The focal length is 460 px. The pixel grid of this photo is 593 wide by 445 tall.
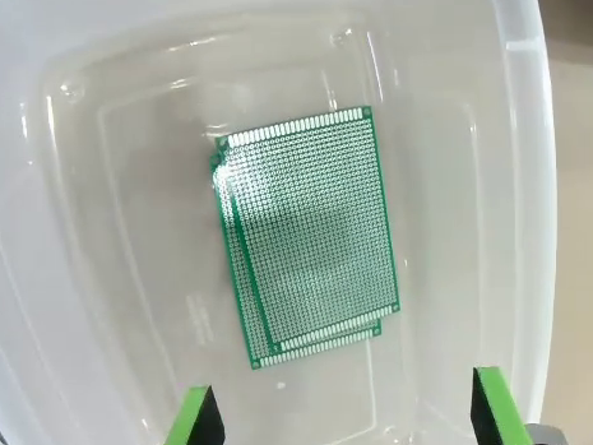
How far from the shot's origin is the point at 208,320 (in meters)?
0.239

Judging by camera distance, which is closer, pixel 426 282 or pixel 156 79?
pixel 156 79

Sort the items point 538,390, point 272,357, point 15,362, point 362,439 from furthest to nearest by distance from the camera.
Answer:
point 362,439, point 272,357, point 538,390, point 15,362

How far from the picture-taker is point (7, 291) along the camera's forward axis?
0.461 feet

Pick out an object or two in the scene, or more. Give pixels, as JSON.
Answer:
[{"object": "clear box", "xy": [529, 135]}]

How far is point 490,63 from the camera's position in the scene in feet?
0.523

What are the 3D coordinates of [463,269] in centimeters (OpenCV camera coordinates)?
(8.2, 2.3, 21.7)

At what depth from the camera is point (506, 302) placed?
190mm

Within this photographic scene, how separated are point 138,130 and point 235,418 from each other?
172 mm

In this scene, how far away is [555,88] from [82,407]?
35.0cm

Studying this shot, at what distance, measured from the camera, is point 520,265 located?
17.6cm

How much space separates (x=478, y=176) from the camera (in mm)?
187

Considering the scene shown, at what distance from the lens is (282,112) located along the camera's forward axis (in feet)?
0.730

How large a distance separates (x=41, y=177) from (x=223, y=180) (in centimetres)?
9.1

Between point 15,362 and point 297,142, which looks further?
point 297,142

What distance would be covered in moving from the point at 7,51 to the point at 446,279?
0.233 meters

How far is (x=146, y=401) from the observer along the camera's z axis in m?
0.241

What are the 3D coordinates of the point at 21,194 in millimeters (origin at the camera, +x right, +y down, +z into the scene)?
(-134, -16, 197)
